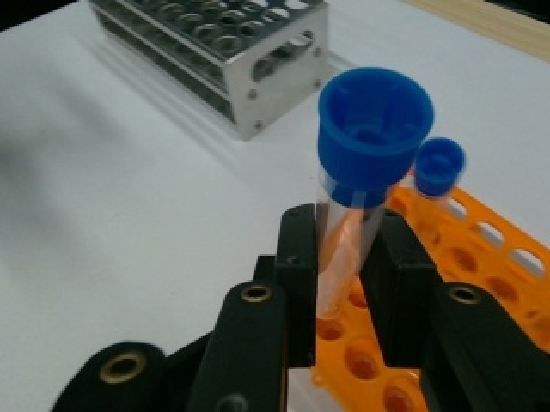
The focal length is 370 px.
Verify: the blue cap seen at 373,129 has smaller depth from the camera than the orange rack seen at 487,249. yes
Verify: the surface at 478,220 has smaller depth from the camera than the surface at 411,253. no
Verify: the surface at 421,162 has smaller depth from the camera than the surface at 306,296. no
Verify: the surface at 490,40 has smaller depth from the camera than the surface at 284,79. no
